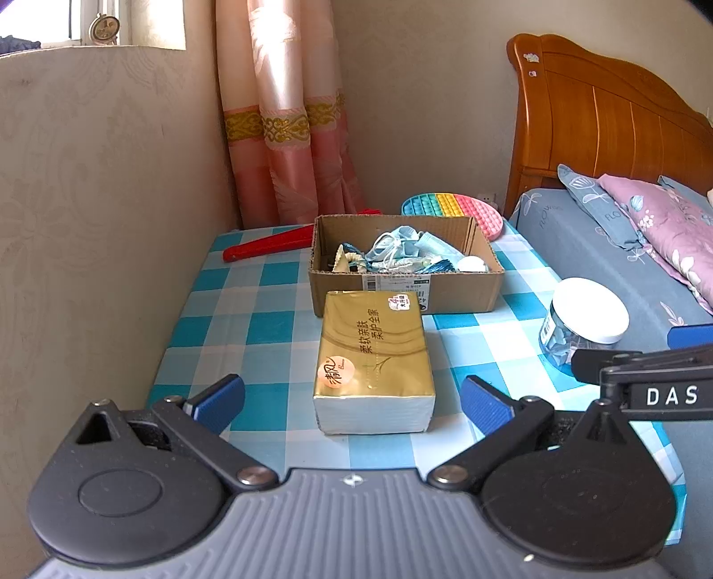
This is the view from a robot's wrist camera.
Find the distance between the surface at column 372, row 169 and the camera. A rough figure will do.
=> Close to 46 in.
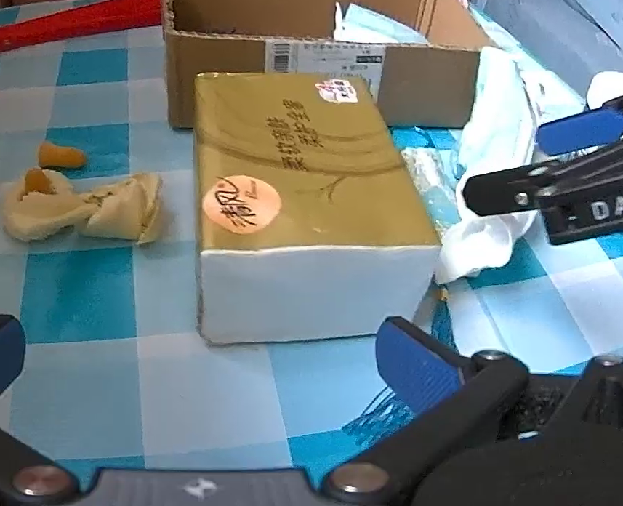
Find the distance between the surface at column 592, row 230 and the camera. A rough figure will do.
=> Close to 6 in.
